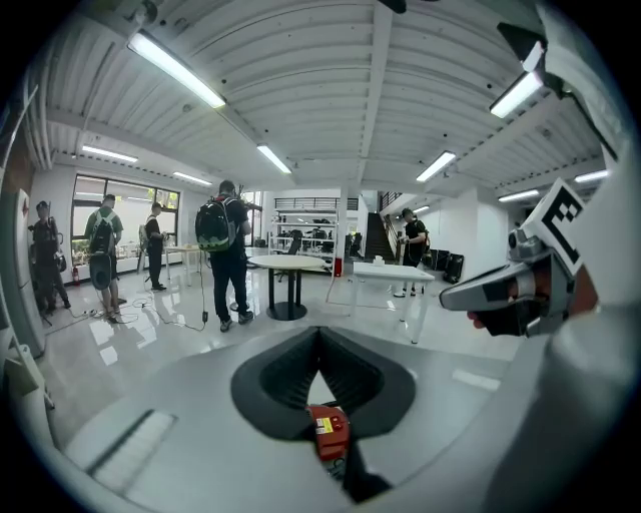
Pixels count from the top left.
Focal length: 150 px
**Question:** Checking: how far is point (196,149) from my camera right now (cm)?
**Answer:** 223.9 cm

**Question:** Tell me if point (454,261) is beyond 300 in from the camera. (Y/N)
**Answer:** N

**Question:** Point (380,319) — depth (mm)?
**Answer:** 1867 mm

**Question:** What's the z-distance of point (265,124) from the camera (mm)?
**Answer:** 1853 mm

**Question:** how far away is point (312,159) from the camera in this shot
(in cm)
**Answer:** 271.1 cm

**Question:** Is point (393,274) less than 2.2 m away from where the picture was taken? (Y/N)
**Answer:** Y

